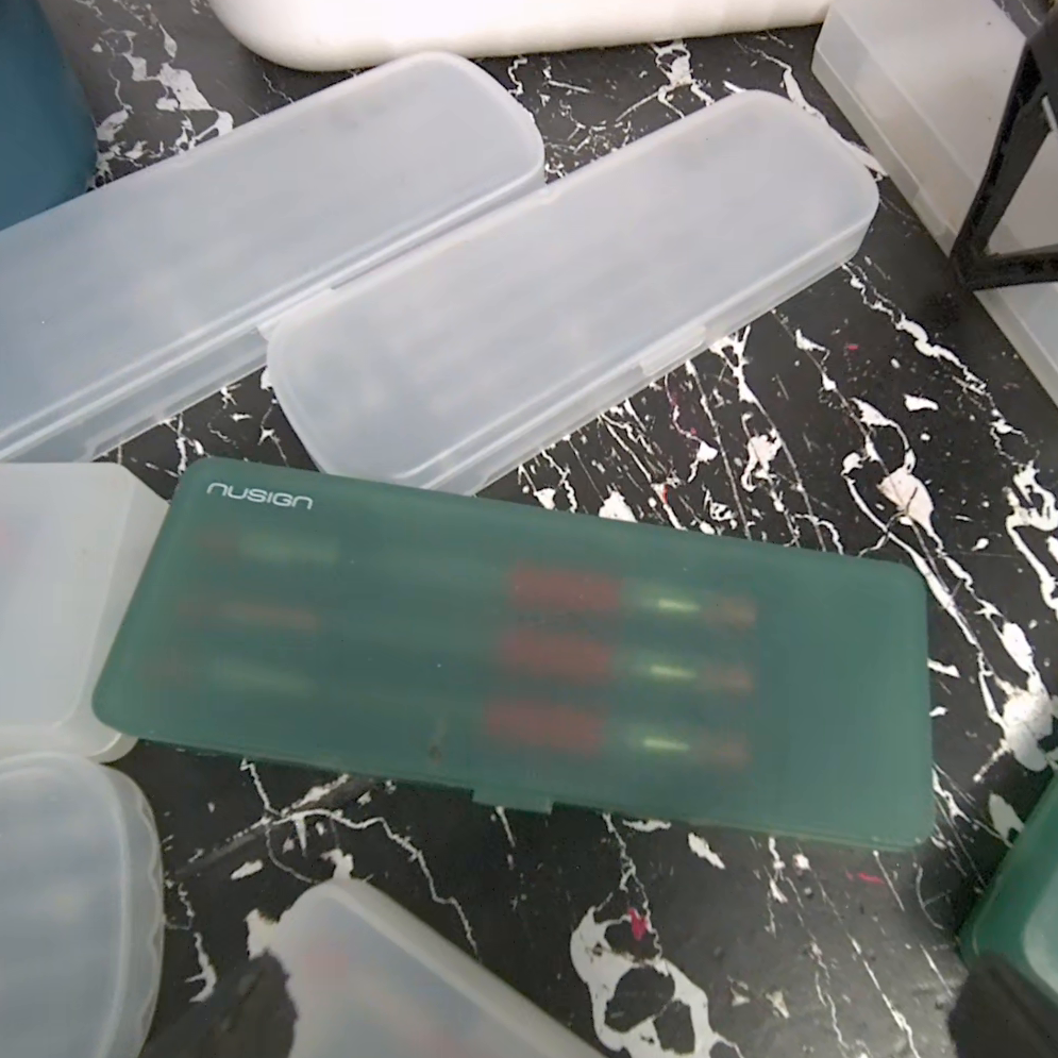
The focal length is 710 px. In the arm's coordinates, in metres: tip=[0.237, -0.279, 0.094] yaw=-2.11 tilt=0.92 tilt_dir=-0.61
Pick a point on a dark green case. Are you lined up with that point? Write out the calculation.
Dark green case: pixel (536, 657)
Going straight down, the gripper lands at: (596, 977)
Offset right in the image ≈ -0.018 m
Offset up in the image ≈ 0.067 m
Image right, in the arm's axes = (cos(yaw), sin(yaw)) = (cos(-2.11), sin(-2.11)) = (-0.513, -0.858)
Image up, in the arm's axes = (-sin(yaw), cos(yaw)) = (0.858, -0.513)
Move = offset right * image right + offset up * image up = -0.018 * (-0.513, -0.858) + 0.067 * (0.858, -0.513) = (0.067, -0.019) m
Goal = tip + move = (0.237, -0.279) + (0.067, -0.019) = (0.304, -0.298) m
Distance to move = sqrt(0.067^2 + (-0.019)^2) = 0.070 m
Lined up (within 0.02 m)? 0.070 >= 0.02, so no
